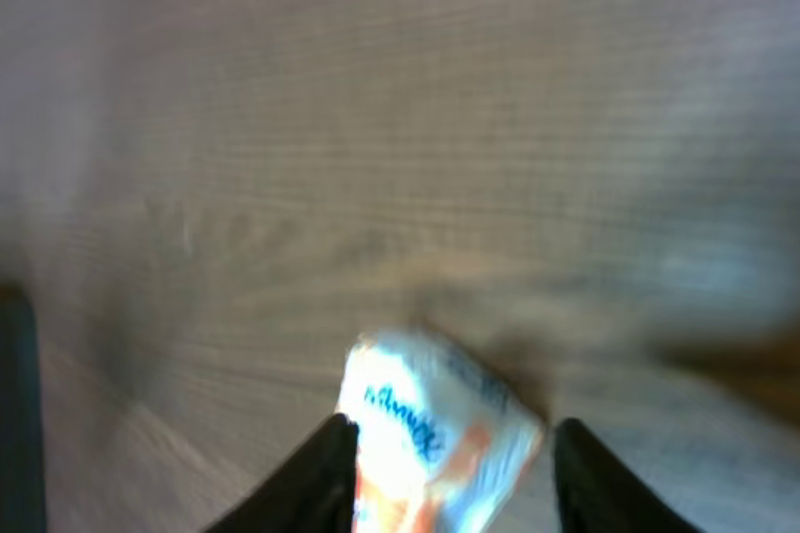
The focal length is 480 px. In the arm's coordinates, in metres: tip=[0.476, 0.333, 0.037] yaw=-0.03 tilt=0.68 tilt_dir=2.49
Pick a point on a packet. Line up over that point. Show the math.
Packet: pixel (451, 436)
Where the gripper would land: (553, 387)
Gap right in the picture ≈ -0.016 m
Gap up in the picture ≈ -0.008 m
Picture right, in the arm's axes = (cos(yaw), sin(yaw)) = (cos(-0.03), sin(-0.03)) = (1.000, -0.030)
Picture up, in the arm's axes = (-sin(yaw), cos(yaw)) = (0.030, 1.000)
Move = gap right * picture right + gap up * picture up = -0.016 * (1.000, -0.030) + (-0.008) * (0.030, 1.000) = (-0.016, -0.008) m
Goal = tip + move = (0.476, 0.333) + (-0.016, -0.008) = (0.460, 0.325) m
Distance to move = sqrt((-0.016)^2 + (-0.008)^2) = 0.018 m
Lined up before the move (within 0.02 m)? 0.018 < 0.02, so yes
